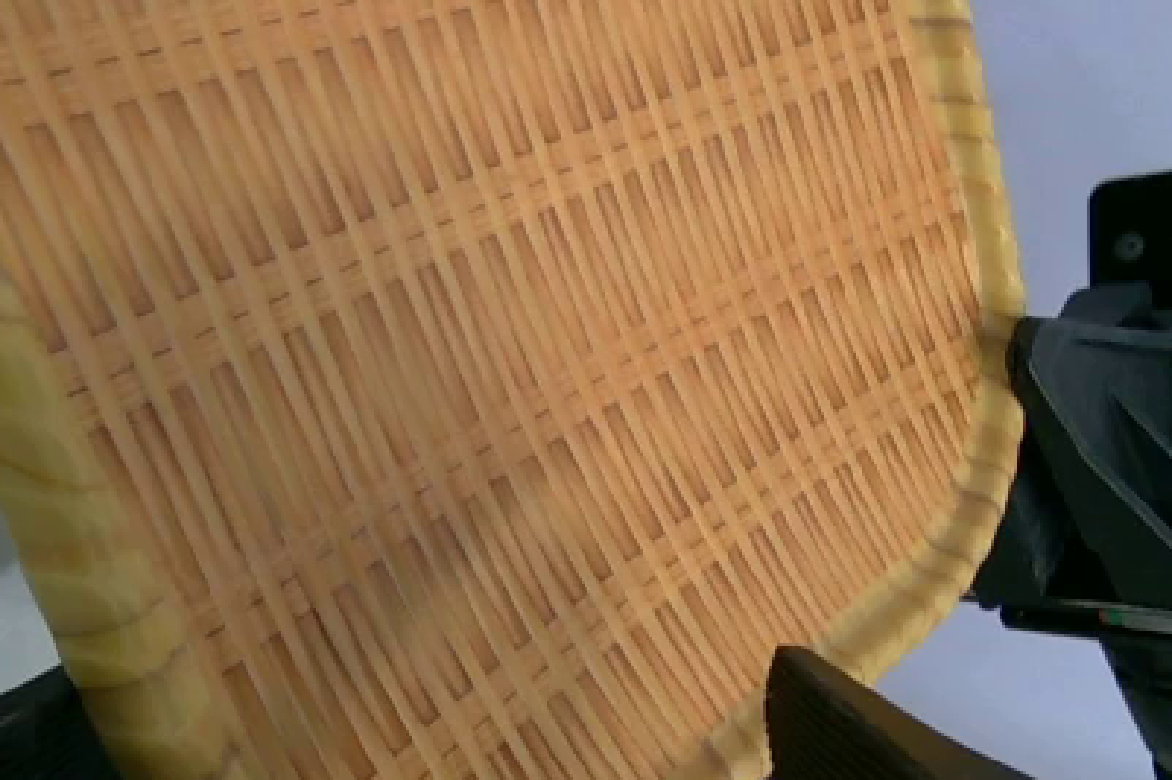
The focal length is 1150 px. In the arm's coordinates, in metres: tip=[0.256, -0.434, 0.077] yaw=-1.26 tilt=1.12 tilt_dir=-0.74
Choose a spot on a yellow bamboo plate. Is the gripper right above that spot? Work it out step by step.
Yellow bamboo plate: pixel (448, 238)
Going straight down, the gripper lands at: (423, 648)
Gap right in the image ≈ 0.025 m
Gap up in the image ≈ 0.049 m
Image right, in the arm's axes = (cos(yaw), sin(yaw)) = (cos(-1.26), sin(-1.26)) = (0.306, -0.952)
Image up, in the arm's axes = (-sin(yaw), cos(yaw)) = (0.952, 0.306)
Move = gap right × image right + gap up × image up = 0.025 × (0.306, -0.952) + 0.049 × (0.952, 0.306) = (0.054, -0.009) m
New position = tip + move = (0.256, -0.434) + (0.054, -0.009) = (0.310, -0.443) m
Distance to move = √(0.054² + (-0.009)²) = 0.055 m
Lined up (within 0.02 m)? 0.055 ≥ 0.02, so no
